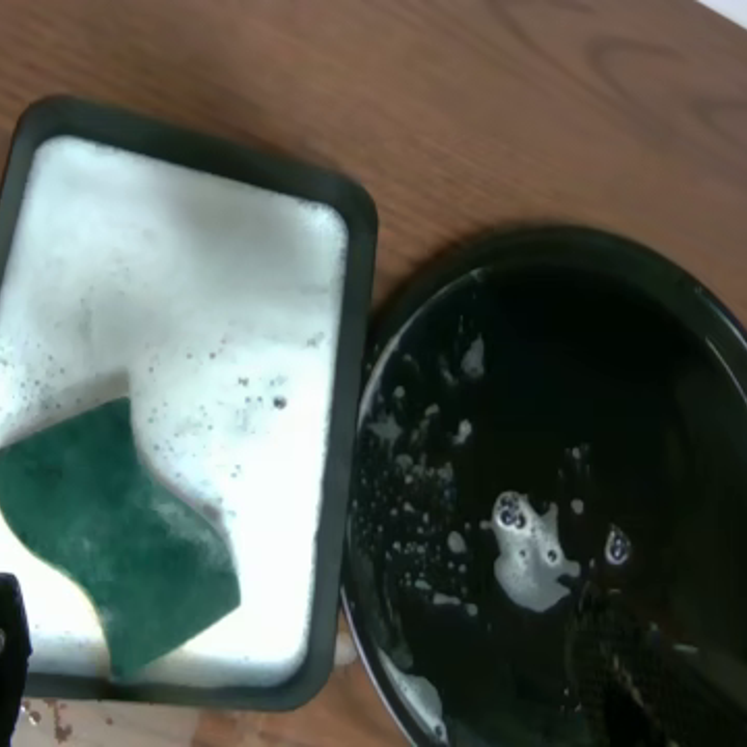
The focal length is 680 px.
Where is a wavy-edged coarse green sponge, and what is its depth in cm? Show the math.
Location: (113, 534)
Edges: (45, 429), (194, 636)
Size in pixels = √((194 - 45)² + (636 - 429)²) = 255 px
True size ≈ 11.4 cm
Depth = focal length · true size / size in pixels = 680 · 11.4 / 255 = 30.4 cm
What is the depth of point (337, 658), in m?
0.35
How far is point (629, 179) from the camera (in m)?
0.49
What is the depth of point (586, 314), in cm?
44.2
